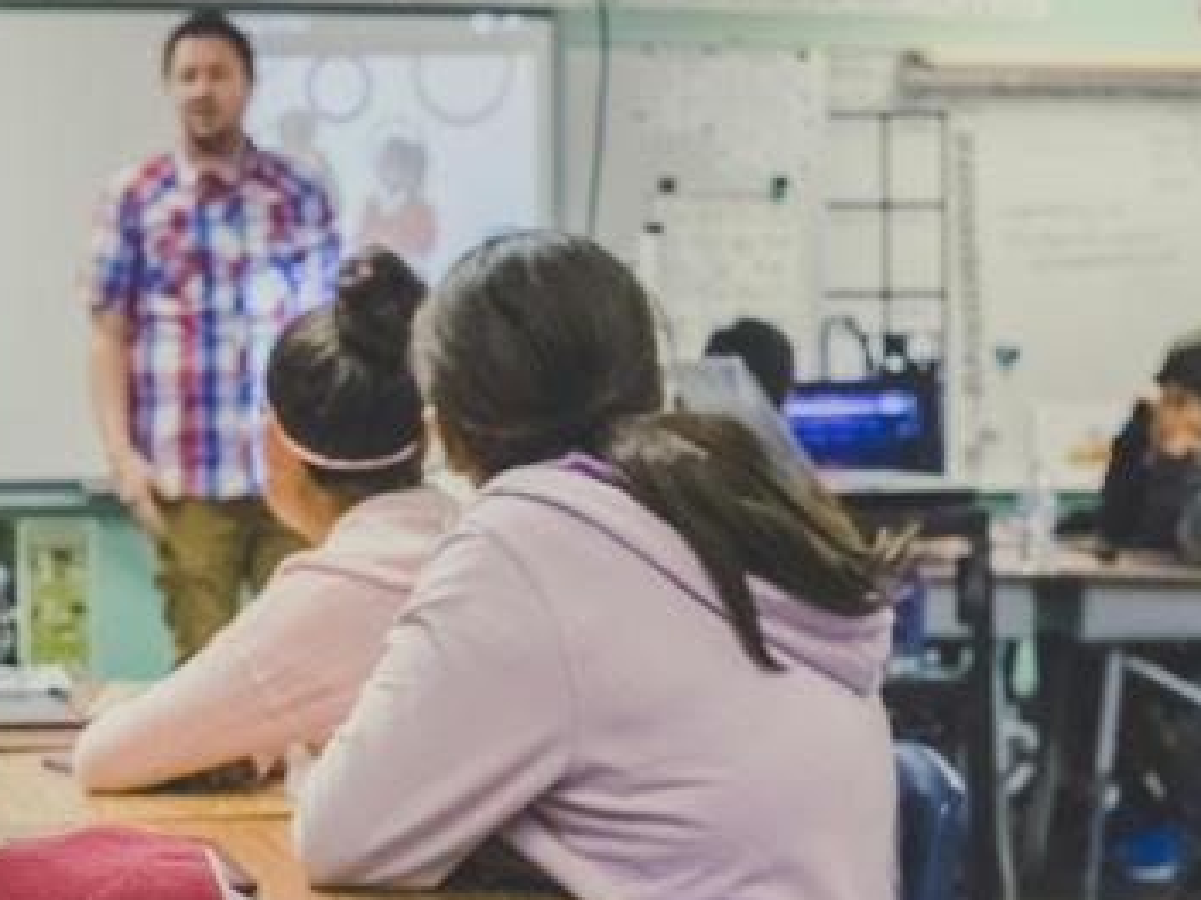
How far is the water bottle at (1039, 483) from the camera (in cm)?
621.9
